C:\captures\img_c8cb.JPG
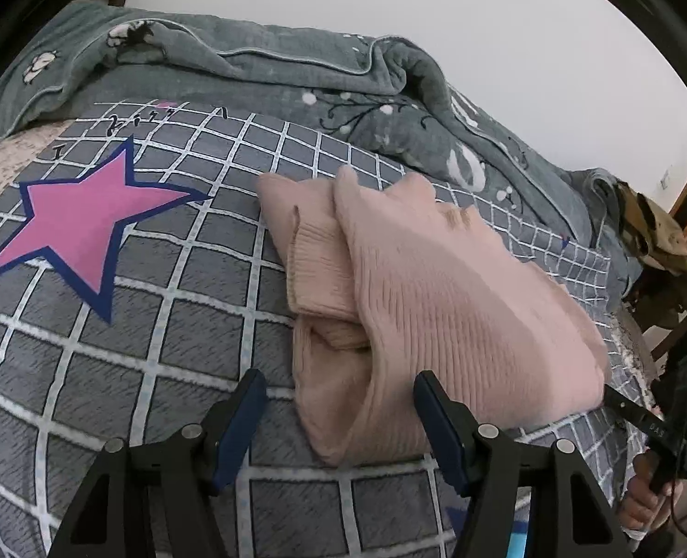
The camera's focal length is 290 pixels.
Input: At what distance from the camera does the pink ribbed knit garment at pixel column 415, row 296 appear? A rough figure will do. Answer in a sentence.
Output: Along the camera's viewing axis, the pink ribbed knit garment at pixel column 415, row 296 is 130 millimetres out.
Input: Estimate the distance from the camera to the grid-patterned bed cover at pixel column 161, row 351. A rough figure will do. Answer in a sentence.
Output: The range from the camera to the grid-patterned bed cover at pixel column 161, row 351 is 97 millimetres.
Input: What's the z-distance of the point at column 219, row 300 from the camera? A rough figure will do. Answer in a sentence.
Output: The point at column 219, row 300 is at a depth of 129 millimetres.
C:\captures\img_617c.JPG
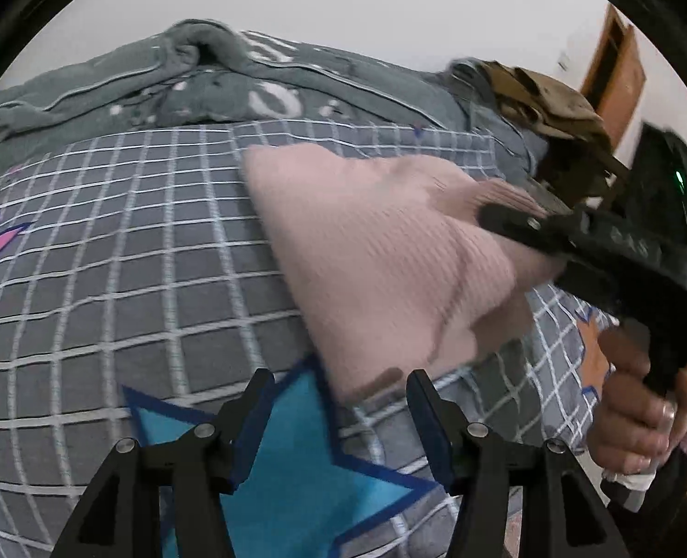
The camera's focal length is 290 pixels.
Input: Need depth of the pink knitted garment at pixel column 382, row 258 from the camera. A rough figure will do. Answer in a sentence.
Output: The pink knitted garment at pixel column 382, row 258 is at a depth of 139 millimetres.
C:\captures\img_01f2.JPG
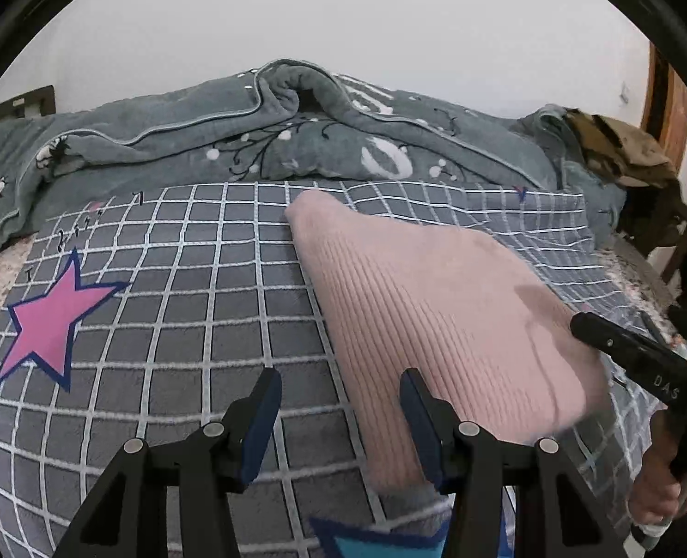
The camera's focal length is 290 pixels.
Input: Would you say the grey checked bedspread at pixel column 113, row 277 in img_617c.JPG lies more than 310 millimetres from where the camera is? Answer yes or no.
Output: no
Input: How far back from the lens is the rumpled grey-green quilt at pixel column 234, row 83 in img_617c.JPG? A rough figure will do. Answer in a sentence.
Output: The range from the camera to the rumpled grey-green quilt at pixel column 234, row 83 in img_617c.JPG is 353 millimetres.
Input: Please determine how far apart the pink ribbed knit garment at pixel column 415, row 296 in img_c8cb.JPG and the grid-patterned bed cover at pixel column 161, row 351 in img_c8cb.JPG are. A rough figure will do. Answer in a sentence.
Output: The distance separating the pink ribbed knit garment at pixel column 415, row 296 in img_c8cb.JPG and the grid-patterned bed cover at pixel column 161, row 351 in img_c8cb.JPG is roughly 116 millimetres.
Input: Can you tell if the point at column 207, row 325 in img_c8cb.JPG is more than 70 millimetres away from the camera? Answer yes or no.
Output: yes
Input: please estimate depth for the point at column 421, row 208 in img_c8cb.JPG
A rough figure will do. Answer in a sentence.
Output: Along the camera's viewing axis, the point at column 421, row 208 in img_c8cb.JPG is 283 millimetres out.
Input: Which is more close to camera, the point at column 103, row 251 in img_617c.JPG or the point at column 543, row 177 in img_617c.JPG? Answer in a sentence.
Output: From the camera's viewpoint, the closer of the point at column 103, row 251 in img_617c.JPG and the point at column 543, row 177 in img_617c.JPG is the point at column 103, row 251 in img_617c.JPG.
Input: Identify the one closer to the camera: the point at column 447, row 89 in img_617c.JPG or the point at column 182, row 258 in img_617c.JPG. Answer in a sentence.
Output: In the comparison between the point at column 447, row 89 in img_617c.JPG and the point at column 182, row 258 in img_617c.JPG, the closer to the camera is the point at column 182, row 258 in img_617c.JPG.
